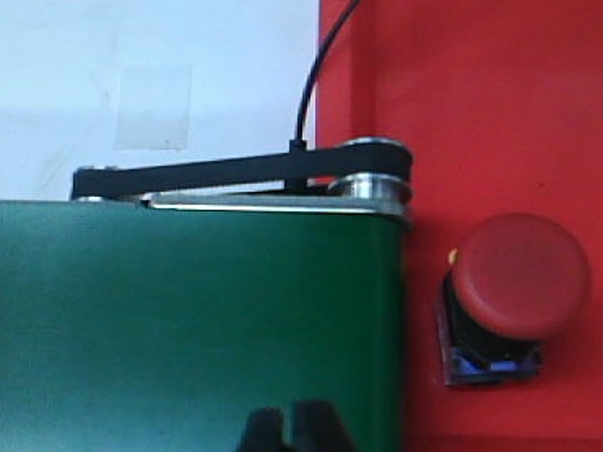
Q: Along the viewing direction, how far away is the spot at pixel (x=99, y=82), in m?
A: Roughly 0.346 m from the viewpoint.
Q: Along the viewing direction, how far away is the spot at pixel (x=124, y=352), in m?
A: Roughly 0.228 m from the viewpoint.
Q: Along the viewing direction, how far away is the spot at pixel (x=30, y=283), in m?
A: Roughly 0.237 m from the viewpoint.
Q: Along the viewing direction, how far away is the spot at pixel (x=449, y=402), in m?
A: Roughly 0.288 m from the viewpoint.
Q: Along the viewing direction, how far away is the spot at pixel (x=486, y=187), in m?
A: Roughly 0.320 m from the viewpoint.
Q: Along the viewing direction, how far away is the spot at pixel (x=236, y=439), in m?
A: Roughly 0.218 m from the viewpoint.
